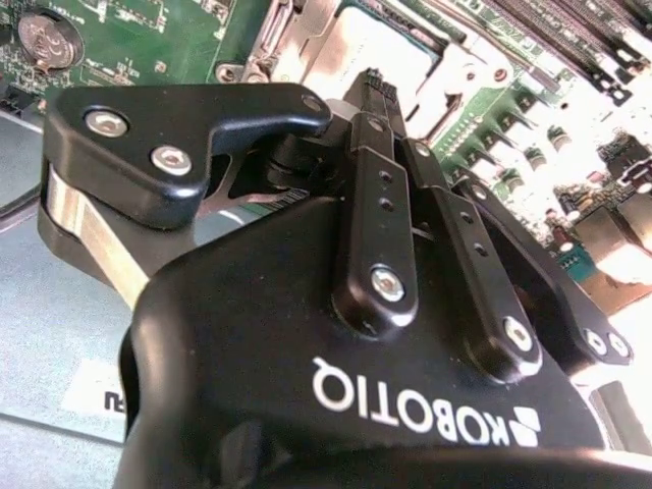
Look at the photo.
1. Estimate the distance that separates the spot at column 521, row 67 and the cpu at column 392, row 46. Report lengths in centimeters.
Approximately 5 centimetres
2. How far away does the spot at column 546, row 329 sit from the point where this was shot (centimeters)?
Approximately 9 centimetres
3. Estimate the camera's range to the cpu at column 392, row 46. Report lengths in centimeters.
Approximately 15 centimetres
